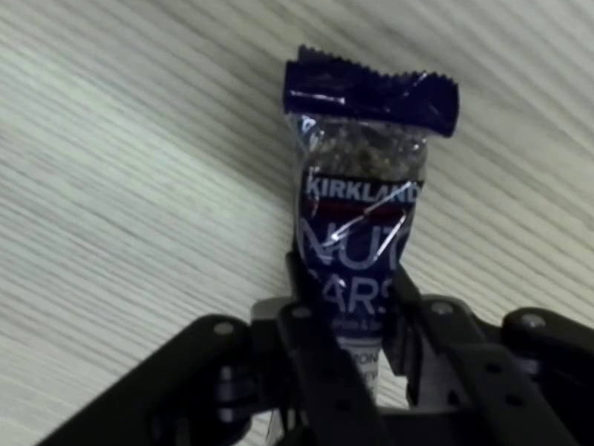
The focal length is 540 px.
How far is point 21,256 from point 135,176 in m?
0.053

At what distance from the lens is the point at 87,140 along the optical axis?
0.170 metres

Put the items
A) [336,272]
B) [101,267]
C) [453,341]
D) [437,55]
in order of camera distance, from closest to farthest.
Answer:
[453,341] → [336,272] → [437,55] → [101,267]

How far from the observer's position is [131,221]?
0.604 feet

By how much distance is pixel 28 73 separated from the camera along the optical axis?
6.24 inches

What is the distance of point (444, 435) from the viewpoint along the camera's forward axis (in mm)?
91

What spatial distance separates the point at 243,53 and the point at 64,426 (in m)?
0.117

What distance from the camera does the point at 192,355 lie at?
10.8 centimetres

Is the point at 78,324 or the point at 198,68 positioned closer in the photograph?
the point at 198,68

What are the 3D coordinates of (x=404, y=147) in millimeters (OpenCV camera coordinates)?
(27, -19, 141)

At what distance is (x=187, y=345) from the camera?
112 millimetres

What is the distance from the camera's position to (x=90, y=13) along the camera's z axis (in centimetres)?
15.3

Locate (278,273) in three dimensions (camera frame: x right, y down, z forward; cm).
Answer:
(-0.7, 1.9, 19.9)

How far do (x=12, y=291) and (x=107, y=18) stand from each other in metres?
0.105

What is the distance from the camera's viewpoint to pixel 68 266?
189 millimetres

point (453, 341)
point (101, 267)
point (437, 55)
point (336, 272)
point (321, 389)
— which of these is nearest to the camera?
point (321, 389)

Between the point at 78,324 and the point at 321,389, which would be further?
the point at 78,324

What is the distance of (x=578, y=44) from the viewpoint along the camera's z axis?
174 mm

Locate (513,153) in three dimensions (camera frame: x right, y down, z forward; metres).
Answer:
(0.071, -0.023, 0.188)

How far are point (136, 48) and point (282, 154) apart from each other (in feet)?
0.184

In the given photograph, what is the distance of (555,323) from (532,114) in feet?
0.266

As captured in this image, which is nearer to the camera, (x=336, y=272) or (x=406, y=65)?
(x=336, y=272)
